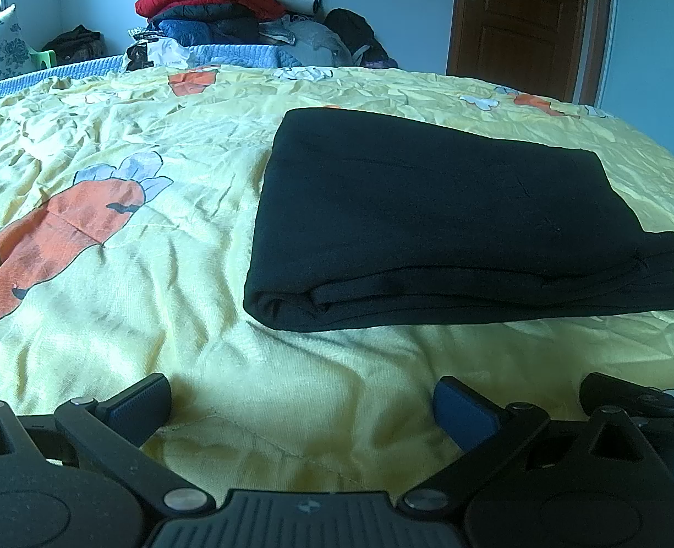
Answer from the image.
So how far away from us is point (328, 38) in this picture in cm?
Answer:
Roughly 180.8 cm
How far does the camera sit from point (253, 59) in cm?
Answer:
Roughly 92.3 cm
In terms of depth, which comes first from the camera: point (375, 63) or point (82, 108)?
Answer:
Point (82, 108)
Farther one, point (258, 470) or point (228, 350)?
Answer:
Point (228, 350)
